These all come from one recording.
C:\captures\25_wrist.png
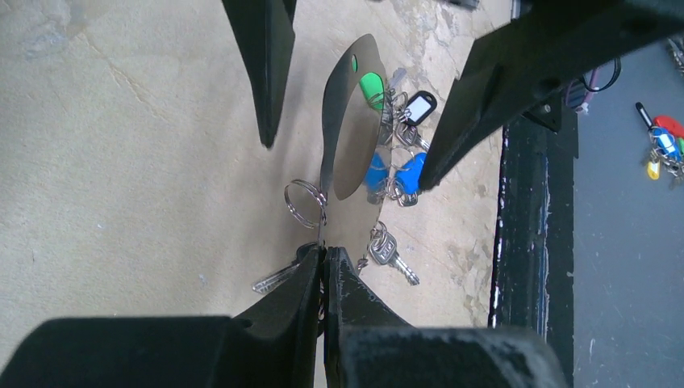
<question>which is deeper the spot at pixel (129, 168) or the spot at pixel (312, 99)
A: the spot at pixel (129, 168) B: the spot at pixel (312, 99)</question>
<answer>B</answer>
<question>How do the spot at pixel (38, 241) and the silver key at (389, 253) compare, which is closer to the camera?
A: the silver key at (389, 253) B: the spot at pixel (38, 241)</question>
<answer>B</answer>
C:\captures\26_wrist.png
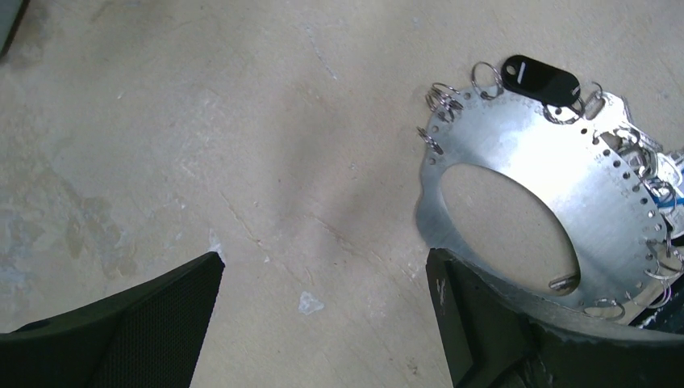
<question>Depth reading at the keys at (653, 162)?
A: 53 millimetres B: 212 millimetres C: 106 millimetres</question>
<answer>B</answer>
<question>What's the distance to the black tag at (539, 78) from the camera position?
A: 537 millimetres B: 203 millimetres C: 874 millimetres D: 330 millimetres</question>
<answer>B</answer>
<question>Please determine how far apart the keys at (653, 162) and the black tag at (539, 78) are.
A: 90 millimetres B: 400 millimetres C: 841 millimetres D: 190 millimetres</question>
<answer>A</answer>
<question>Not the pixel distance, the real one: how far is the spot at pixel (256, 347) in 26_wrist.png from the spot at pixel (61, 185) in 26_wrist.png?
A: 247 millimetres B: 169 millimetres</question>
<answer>B</answer>
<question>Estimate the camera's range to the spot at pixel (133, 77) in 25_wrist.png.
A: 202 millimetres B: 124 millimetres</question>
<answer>A</answer>
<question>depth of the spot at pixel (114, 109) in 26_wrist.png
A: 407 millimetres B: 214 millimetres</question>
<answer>B</answer>
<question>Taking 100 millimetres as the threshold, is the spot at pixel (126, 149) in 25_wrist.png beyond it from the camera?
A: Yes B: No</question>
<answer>A</answer>
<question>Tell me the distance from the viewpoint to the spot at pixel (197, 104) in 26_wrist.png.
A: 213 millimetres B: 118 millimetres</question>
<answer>A</answer>
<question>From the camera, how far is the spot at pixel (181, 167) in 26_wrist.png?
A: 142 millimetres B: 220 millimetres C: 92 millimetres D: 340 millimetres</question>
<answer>B</answer>
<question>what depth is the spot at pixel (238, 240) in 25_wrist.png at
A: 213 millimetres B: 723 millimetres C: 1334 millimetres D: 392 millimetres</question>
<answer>A</answer>
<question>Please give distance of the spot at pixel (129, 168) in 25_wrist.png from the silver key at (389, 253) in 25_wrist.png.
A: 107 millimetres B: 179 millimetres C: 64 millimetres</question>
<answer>B</answer>
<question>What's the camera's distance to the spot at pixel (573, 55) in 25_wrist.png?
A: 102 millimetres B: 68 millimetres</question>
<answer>A</answer>
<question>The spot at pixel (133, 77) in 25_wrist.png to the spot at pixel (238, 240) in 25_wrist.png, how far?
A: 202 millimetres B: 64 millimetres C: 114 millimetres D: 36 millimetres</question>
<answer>C</answer>
